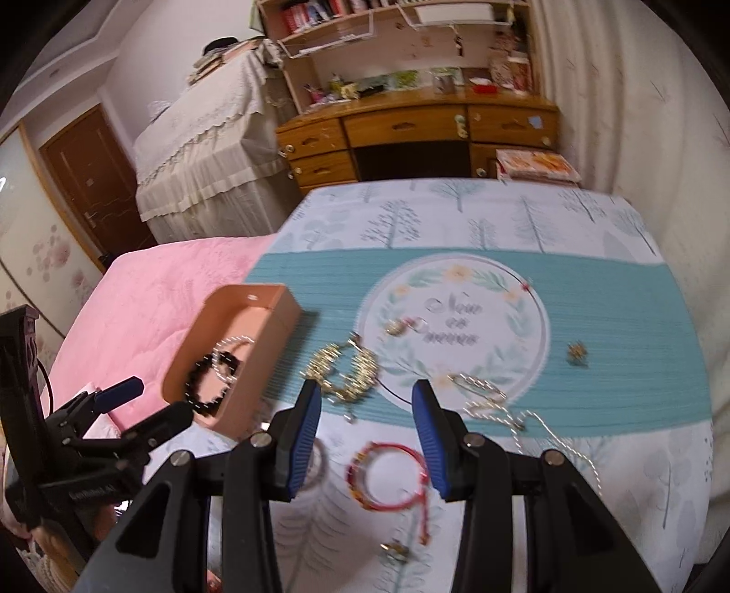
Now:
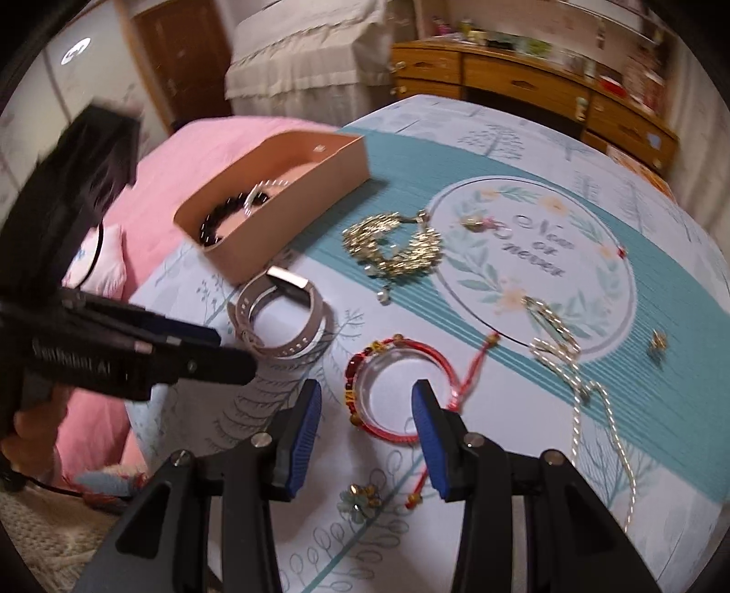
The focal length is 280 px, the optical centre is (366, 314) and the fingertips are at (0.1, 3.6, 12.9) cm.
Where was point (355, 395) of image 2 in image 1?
[359, 491]
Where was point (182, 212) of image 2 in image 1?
[166, 386]
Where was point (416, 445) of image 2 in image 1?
[411, 506]
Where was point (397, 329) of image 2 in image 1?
[368, 437]
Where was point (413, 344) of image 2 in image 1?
[383, 444]
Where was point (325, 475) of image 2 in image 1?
[362, 545]
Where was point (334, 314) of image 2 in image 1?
[321, 441]
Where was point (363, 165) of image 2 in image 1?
[294, 306]
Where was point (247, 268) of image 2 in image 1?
[242, 425]
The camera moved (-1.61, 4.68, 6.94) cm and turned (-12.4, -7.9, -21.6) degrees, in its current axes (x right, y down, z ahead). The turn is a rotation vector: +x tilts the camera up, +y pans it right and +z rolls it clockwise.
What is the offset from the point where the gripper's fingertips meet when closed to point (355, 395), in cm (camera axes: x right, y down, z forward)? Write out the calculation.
In image 1: (359, 491)
Lens distortion: too large to triangulate
Depth by eye ≈ 15.3 cm
Right of the camera = (x - centre x) · depth / focal length = (355 - 366) · 15.3 / 280 = -0.6 cm
Down from the camera = (y - centre y) · depth / focal length = (395 - 314) · 15.3 / 280 = 4.4 cm
Offset = (right, down, depth) - fingertips = (-0.6, 4.4, 15.3) - (0.1, 3.6, 12.9) = (-0.7, 0.8, 2.4) cm
Would closing now pinch that exact spot? no
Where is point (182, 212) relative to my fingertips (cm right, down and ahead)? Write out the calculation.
In image 1: (166, 386)
Lens distortion: too large to triangulate
Depth by eye ≈ 23.6 cm
Right of the camera ≈ -19.6 cm
Down from the camera ≈ -10.9 cm
Offset = (right, down, depth) - fingertips = (-19.6, -10.9, 23.6) - (0.1, 3.6, 12.9) = (-19.7, -14.5, 10.7) cm
Would closing now pinch that exact spot? no
